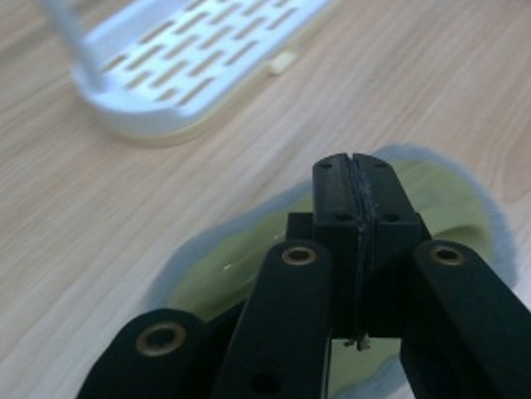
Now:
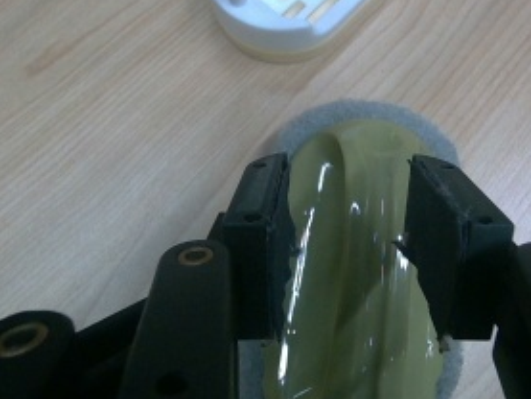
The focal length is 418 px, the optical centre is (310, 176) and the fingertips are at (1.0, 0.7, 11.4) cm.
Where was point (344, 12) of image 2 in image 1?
[213, 94]
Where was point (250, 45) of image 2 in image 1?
[122, 131]
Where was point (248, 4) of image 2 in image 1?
[111, 92]
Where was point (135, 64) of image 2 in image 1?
[11, 156]
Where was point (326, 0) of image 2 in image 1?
[199, 86]
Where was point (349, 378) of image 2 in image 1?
out of view
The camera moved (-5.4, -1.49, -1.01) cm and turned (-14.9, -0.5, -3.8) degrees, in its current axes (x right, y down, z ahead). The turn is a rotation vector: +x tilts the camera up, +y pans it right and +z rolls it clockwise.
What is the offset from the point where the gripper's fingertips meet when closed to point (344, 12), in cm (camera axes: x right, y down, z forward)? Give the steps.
Match in image 1: (213, 94)
Lens distortion: small
Corrected for the turn = (213, 94) rotated by (14.9, 0.5, 3.8) degrees = (218, -35)
Shift in x = 218 − 344 = -126 px
Pixels from centre = 218 − 310 = -92 px
Depth = (focal length × move right − pixels from centre × move ahead) ÷ shift = (418 × (-5.4) − (-92) × (-1.01)) ÷ (-126) = (-2257.2 − 92.92) ÷ (-126) = -2350.12 ÷ (-126) = 18.7 cm
Right of the camera = (x − centre x) × depth ÷ focal length = (344 − 310) × 18.7 ÷ 418 = 1.5 cm
Down from the camera = (y − centre y) × depth ÷ focal length = (12 − 176) × 18.7 ÷ 418 = -7.3 cm
From the fingertips = (right, down, depth) − fingertips = (1.5, -7.3, 18.7) − (1.0, 0.7, 11.4) = (0.5, -8.0, 7.3) cm
Between the fingers? no
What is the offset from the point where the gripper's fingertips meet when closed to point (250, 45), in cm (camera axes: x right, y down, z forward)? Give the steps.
Match in image 1: (122, 131)
Lens distortion: small
Corrected for the turn = (122, 131) rotated by (14.9, 0.5, 3.8) degrees = (121, 2)
Shift in x = 121 − 250 = -129 px
Pixels from centre = 121 − 310 = -189 px
Depth = (focal length × move right − pixels from centre × move ahead) ÷ shift = (418 × (-5.4) − (-189) × (-1.01)) ÷ (-129) = (-2257.2 − 190.89) ÷ (-129) = -2448.09 ÷ (-129) = 19.0 cm
Right of the camera = (x − centre x) × depth ÷ focal length = (250 − 310) × 19.0 ÷ 418 = -2.7 cm
Down from the camera = (y − centre y) × depth ÷ focal length = (45 − 176) × 19.0 ÷ 418 = -6.0 cm
From the fingertips = (right, down, depth) − fingertips = (-2.7, -6.0, 19.0) − (1.0, 0.7, 11.4) = (-3.7, -6.7, 7.6) cm
Between the fingers? no
